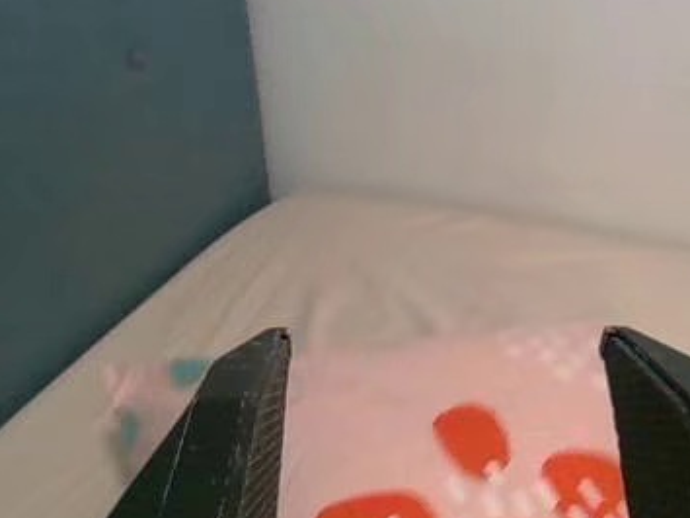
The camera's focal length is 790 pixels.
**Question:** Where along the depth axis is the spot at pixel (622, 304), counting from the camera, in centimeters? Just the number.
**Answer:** 80.1

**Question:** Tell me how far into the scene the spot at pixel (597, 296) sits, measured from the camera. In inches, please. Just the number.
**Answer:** 32.0

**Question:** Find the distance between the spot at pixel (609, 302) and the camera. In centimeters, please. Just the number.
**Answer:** 80.5

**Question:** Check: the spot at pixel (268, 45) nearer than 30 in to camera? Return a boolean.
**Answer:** False

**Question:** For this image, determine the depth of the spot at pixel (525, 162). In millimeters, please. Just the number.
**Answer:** 927

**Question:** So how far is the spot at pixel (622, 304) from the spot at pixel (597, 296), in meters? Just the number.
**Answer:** 0.027

